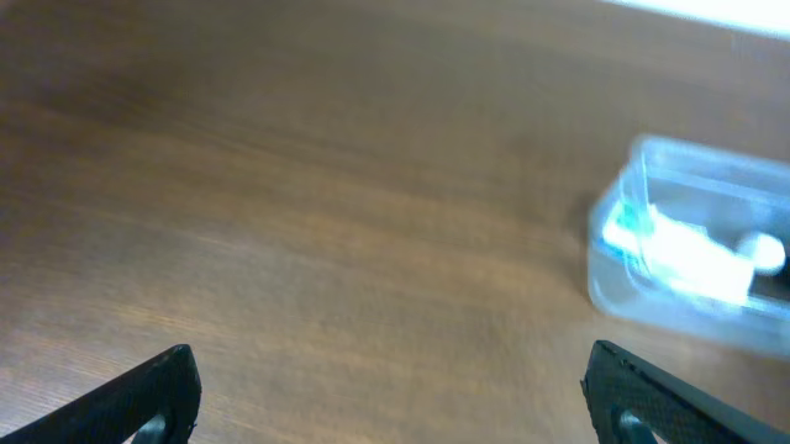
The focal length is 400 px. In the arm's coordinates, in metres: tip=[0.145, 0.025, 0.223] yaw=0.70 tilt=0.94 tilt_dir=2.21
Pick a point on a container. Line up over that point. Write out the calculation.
Container: pixel (700, 186)
Where the gripper would land: (366, 412)
Error right in the image ≈ 0.288 m
Error up in the image ≈ 0.182 m
Image right, in the arm's axes = (cos(yaw), sin(yaw)) = (cos(0.70), sin(0.70)) = (0.765, 0.644)
Image up, in the arm's axes = (-sin(yaw), cos(yaw)) = (-0.644, 0.765)
Move = error right · image right + error up · image up = 0.288 · (0.765, 0.644) + 0.182 · (-0.644, 0.765) = (0.103, 0.325) m
Goal = tip + move = (0.145, 0.025) + (0.103, 0.325) = (0.248, 0.350) m
Length of the move = √(0.103² + 0.325²) = 0.341 m
Lined up already (within 0.02 m)? 0.341 ≥ 0.02, so no
